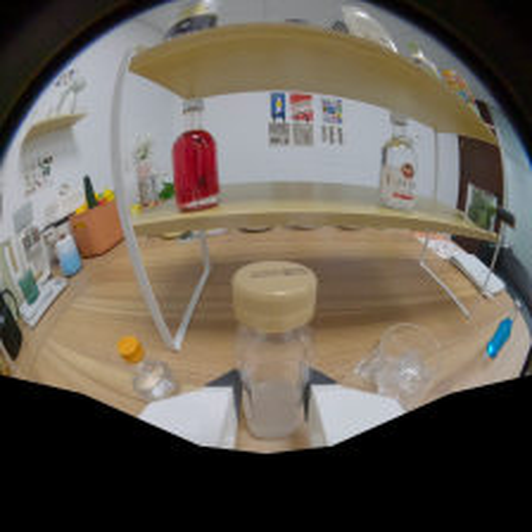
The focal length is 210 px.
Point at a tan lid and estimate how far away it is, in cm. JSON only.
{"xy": [269, 295], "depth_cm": 7.5}
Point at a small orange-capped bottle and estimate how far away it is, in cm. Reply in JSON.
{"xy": [153, 378], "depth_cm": 11.6}
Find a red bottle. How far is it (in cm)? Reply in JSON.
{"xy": [195, 157], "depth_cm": 13.6}
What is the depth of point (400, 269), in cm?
37.3
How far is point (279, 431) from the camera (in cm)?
10.6
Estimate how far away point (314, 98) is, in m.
1.407
